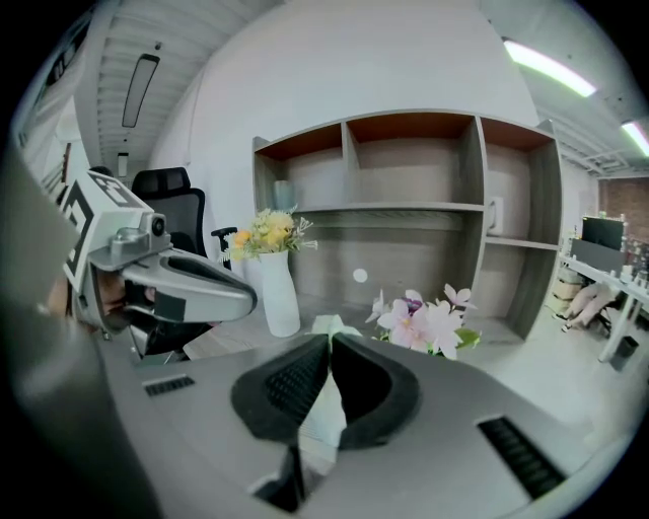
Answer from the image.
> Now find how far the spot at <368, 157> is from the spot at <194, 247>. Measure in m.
0.979m
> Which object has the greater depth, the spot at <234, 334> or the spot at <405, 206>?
the spot at <234, 334>
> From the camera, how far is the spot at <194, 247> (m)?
0.719m
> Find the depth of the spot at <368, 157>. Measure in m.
0.404m
